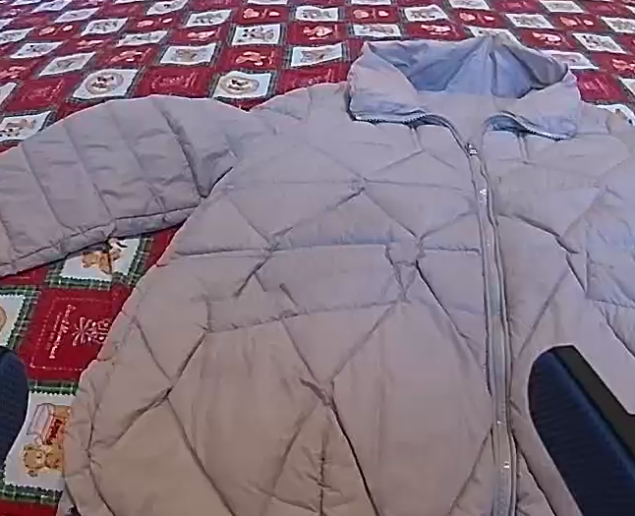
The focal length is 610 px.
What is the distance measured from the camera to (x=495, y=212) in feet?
1.519

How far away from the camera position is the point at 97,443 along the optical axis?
0.311 m

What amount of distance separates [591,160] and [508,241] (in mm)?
174

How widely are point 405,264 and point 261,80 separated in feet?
1.470

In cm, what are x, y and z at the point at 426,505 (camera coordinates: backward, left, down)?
(-30.0, -5.8, 13.2)

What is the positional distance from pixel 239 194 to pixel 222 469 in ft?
0.822

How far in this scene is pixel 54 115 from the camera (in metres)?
0.696

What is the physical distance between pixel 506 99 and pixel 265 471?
531mm

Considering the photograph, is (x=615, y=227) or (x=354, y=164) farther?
(x=354, y=164)

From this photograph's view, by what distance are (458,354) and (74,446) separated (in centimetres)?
23.2

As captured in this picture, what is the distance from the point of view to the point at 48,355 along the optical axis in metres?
0.401

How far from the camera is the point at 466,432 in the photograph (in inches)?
12.97

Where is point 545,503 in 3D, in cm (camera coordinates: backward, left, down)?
(-29.7, -12.5, 13.8)

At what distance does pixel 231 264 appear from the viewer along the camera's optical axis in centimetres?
43.5

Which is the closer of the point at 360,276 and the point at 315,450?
the point at 315,450

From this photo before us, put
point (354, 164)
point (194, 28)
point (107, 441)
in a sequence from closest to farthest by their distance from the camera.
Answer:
point (107, 441), point (354, 164), point (194, 28)

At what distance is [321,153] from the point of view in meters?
0.541

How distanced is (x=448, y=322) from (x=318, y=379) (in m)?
0.094

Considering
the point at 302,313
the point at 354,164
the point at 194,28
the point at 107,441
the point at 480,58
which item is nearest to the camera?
the point at 107,441

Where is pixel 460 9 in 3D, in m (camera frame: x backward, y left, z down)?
(-1.005, -0.265, -0.440)

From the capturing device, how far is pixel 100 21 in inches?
38.88

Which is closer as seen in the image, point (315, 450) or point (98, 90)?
point (315, 450)

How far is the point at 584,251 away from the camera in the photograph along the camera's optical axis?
403mm
